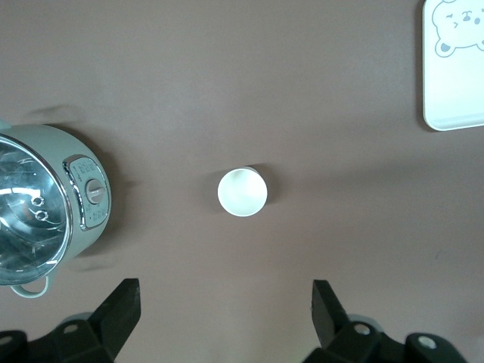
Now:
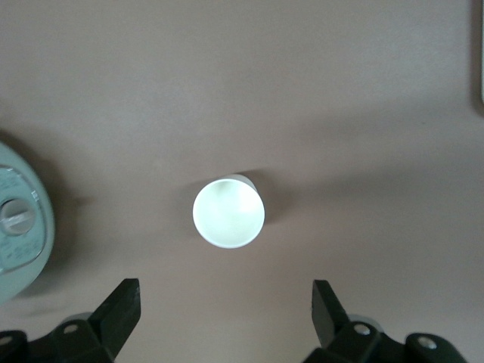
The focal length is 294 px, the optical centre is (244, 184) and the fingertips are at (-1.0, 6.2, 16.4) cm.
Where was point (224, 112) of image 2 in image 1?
[240, 121]
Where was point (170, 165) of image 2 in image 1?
[198, 159]
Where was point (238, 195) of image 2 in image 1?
[248, 181]
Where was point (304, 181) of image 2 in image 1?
[296, 173]
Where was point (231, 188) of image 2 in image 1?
[243, 175]
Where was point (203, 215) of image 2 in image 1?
[224, 194]
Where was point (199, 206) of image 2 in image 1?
[222, 188]
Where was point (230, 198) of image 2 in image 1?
[242, 183]
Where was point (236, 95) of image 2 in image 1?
[249, 109]
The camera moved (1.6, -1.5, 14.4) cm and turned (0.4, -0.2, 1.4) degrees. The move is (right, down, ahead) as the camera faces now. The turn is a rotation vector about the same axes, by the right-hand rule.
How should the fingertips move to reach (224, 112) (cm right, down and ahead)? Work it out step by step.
In image 1: (240, 121)
Lens distortion: small, but there's too little parallax to triangulate reliably
Depth ≈ 37.2 cm
Right of the camera = (x - centre x) · depth / focal length = (224 - 244) · 37.2 / 294 = -2.5 cm
Down from the camera = (y - centre y) · depth / focal length = (112 - 184) · 37.2 / 294 = -9.1 cm
Offset = (right, down, depth) - fingertips = (-2.5, -9.1, 37.2) - (-1.0, 6.2, 16.4) = (-1.5, -15.3, 20.8) cm
Between the fingers? no
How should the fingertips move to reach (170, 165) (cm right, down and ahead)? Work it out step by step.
In image 1: (198, 159)
Lens distortion: small
Corrected for the turn = (198, 159) rotated by (-0.4, 0.2, -1.4) degrees = (199, 162)
Disparity in x = 199 - 170 = 29 px
Pixels from centre = 199 - 244 = -45 px
Depth = (focal length · move right - pixels from centre · move ahead) / disparity = (294 · 1.6 - (-45) · 14.4) / 29 = (470.4 - (-648)) / 29 = 1118.4 / 29 = 38.6 cm
Right of the camera = (x - centre x) · depth / focal length = (170 - 244) · 38.6 / 294 = -9.7 cm
Down from the camera = (y - centre y) · depth / focal length = (165 - 184) · 38.6 / 294 = -2.5 cm
Offset = (right, down, depth) - fingertips = (-9.7, -2.5, 38.6) - (-1.0, 6.2, 16.4) = (-8.7, -8.7, 22.2) cm
Between the fingers? no
